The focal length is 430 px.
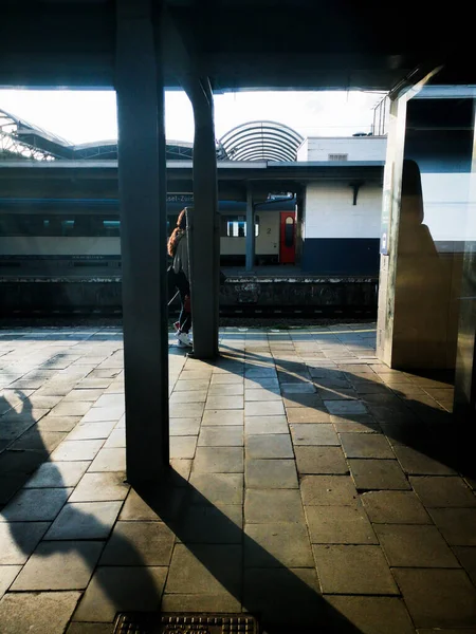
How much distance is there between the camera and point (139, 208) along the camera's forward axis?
8.47 feet

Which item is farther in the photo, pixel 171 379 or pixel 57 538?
pixel 171 379

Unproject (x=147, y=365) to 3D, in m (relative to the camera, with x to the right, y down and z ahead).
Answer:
(-0.57, 0.30, 2.72)

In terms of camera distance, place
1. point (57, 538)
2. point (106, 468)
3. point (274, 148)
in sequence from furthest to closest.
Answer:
point (274, 148)
point (106, 468)
point (57, 538)

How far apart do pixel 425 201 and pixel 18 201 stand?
16628 millimetres

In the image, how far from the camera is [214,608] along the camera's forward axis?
70.8 inches

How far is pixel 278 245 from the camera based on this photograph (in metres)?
21.8

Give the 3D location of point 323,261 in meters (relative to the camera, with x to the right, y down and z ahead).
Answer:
(3.59, -2.34, 18.08)

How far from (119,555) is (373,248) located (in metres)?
17.5

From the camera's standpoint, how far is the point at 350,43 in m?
3.62

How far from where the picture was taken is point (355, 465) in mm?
3002

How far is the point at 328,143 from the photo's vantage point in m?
18.3

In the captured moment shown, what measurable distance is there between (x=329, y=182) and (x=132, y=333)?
16260 mm

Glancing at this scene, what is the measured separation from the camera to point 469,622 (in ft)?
5.65

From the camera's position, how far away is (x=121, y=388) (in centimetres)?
464

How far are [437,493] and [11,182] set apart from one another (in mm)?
19101

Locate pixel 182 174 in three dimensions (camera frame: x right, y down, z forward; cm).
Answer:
(-207, -530, 1598)

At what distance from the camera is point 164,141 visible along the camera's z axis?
2658 millimetres

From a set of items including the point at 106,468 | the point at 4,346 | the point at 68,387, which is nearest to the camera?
the point at 106,468

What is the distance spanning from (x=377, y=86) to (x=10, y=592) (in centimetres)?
573

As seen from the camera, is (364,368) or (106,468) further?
(364,368)

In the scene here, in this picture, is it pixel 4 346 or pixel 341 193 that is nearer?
pixel 4 346

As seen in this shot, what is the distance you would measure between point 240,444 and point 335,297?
10693mm
